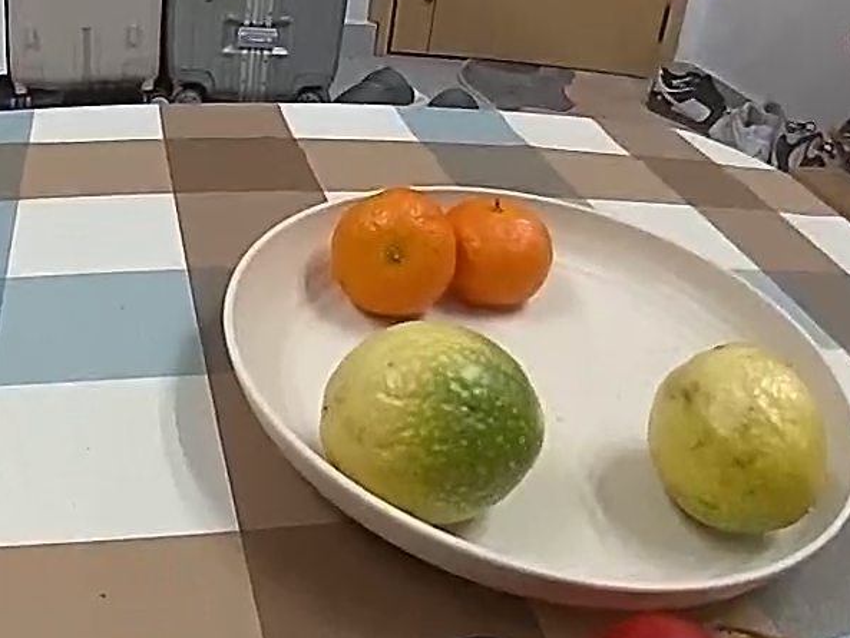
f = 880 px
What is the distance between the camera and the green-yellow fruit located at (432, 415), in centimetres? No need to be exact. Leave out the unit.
24
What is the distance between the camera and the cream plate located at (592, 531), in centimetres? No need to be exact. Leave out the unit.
27
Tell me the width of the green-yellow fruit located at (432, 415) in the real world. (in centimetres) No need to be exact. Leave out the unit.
6
